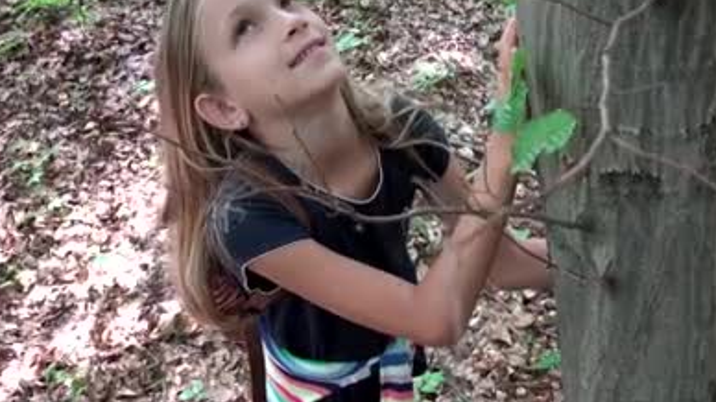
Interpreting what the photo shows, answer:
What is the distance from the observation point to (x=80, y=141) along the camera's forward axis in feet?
16.1

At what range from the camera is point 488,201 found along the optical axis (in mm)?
1322

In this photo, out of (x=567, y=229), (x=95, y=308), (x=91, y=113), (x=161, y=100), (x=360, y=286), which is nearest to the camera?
(x=567, y=229)

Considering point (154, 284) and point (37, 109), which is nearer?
point (154, 284)

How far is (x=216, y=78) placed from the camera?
172cm

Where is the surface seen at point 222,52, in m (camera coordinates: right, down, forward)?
(-0.24, -0.26, 1.69)

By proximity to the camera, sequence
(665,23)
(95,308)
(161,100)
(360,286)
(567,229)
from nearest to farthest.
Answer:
(665,23), (567,229), (360,286), (161,100), (95,308)

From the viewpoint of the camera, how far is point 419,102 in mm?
1992

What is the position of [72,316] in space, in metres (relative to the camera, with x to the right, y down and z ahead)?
(-1.15, 0.47, 3.90)

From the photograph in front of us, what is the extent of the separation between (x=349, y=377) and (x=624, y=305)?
92cm

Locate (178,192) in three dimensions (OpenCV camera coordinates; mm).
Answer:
(-356, -16, 1908)

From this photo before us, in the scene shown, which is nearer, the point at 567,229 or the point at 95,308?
the point at 567,229

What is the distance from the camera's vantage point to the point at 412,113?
1.90 metres

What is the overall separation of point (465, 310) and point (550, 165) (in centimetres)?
29

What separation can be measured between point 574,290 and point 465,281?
16 cm

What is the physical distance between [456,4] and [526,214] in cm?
425

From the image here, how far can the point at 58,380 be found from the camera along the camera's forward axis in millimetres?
3621

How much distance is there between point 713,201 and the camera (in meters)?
1.16

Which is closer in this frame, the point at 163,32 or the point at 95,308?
the point at 163,32

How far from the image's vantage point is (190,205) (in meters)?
1.90

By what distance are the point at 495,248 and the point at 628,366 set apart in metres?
0.25

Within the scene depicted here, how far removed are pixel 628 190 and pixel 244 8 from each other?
2.65 feet

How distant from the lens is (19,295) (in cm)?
408
